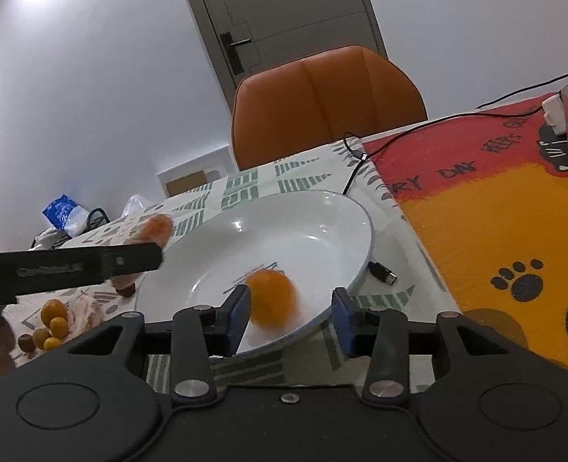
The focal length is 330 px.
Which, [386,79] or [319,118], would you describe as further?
[319,118]

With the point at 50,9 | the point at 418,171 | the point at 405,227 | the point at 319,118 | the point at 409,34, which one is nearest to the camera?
the point at 405,227

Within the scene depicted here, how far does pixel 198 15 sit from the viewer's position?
1425mm

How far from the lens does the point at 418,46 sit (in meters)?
1.158

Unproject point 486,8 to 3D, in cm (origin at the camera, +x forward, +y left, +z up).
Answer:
(62.2, -55.4, 59.9)

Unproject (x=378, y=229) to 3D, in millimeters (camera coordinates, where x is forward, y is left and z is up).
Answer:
(288, -85, 1)

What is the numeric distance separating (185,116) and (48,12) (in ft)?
3.928

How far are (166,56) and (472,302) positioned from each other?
181.3cm

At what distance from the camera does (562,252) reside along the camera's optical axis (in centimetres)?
19.3

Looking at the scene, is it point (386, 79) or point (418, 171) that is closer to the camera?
point (418, 171)

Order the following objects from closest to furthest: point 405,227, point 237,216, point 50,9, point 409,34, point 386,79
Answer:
1. point 405,227
2. point 237,216
3. point 386,79
4. point 409,34
5. point 50,9

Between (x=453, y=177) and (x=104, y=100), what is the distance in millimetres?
1897

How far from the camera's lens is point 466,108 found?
1.008 meters

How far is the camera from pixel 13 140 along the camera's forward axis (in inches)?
65.08

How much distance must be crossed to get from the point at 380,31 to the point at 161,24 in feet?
3.869

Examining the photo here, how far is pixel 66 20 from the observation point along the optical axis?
52.63 inches

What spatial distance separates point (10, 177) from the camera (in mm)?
1775

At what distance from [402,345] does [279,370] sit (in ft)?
0.499

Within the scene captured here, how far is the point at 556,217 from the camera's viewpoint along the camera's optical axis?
22.5cm

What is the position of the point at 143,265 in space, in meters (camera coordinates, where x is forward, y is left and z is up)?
(0.171, 0.077, -0.019)

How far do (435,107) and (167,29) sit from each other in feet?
4.605

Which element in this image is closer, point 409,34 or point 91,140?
point 409,34

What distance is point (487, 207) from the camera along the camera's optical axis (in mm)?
277
